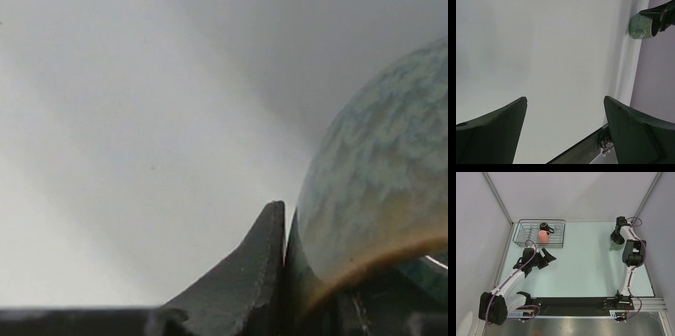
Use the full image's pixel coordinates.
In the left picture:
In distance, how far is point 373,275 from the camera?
0.09 meters

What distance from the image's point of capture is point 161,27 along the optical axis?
0.555ft

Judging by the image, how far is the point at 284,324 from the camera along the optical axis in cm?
10.6

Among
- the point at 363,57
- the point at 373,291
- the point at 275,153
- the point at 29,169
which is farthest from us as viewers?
the point at 29,169

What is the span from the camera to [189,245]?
206 mm

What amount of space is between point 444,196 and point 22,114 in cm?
16.4

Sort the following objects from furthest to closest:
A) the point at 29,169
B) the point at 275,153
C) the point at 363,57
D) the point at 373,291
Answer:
the point at 29,169
the point at 275,153
the point at 363,57
the point at 373,291

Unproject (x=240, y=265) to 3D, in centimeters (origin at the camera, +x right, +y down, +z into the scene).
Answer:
(0.3, 1.8, 10.0)

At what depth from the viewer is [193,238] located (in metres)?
0.20

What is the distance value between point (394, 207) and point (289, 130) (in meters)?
0.09

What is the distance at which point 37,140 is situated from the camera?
0.21 m

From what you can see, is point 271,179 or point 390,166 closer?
point 390,166

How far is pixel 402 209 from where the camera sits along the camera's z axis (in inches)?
3.24

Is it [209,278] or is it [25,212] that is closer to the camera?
[209,278]

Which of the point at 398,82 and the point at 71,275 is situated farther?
the point at 71,275

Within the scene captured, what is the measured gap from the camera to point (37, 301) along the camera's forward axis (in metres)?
0.25

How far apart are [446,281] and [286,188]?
0.06 metres

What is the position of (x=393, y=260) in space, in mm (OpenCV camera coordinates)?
(27, 15, 82)

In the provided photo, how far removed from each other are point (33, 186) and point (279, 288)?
14.4 cm

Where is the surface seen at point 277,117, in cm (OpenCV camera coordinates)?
(1.7, -1.6, 17.0)

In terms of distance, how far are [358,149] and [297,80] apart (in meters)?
0.07

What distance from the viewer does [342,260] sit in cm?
8.9
